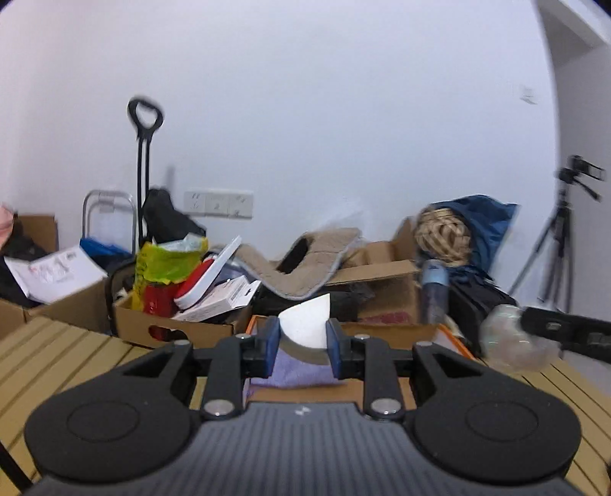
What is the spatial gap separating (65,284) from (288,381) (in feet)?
2.371

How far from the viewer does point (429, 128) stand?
3.027ft

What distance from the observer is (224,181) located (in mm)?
962

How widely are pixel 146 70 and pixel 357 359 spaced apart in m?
1.270

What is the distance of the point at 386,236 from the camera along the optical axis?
1008mm

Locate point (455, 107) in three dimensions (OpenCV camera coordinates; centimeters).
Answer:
(59.7, -58.3, 90.0)

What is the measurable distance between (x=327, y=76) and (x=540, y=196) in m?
1.094

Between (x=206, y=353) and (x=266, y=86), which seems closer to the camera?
(x=206, y=353)

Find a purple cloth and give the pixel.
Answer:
(301, 368)

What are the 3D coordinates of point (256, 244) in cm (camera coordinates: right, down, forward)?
(-17.0, -3.6, 101.2)

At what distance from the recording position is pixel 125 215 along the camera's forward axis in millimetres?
964

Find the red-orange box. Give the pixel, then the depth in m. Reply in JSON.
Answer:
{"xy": [449, 337], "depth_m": 0.416}

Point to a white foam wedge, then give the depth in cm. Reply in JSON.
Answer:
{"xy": [303, 322], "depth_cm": 15.3}

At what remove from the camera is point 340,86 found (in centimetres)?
89.1

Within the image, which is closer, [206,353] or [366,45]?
[206,353]

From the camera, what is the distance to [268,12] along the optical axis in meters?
0.810

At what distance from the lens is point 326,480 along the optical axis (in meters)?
0.038

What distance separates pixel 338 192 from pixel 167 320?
2.408 ft

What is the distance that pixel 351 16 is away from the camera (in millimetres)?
819

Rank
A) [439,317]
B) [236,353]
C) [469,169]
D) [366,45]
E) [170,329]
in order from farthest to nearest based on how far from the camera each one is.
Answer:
[469,169], [366,45], [439,317], [170,329], [236,353]

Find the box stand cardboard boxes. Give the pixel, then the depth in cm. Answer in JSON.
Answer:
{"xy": [183, 327], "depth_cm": 40.6}

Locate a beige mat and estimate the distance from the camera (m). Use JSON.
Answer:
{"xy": [305, 263], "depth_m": 0.633}
